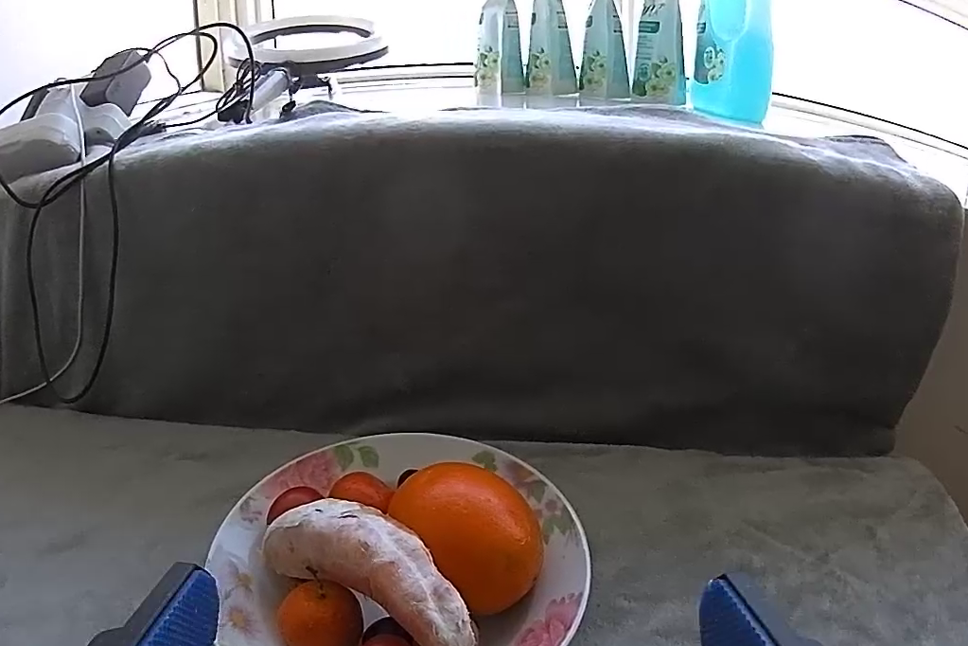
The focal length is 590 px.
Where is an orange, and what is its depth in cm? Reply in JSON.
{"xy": [466, 533], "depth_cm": 23.4}
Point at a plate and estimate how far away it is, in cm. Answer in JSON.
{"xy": [550, 566], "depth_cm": 26.2}
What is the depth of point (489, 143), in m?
0.297
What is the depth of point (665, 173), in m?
0.290
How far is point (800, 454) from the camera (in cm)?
36.6
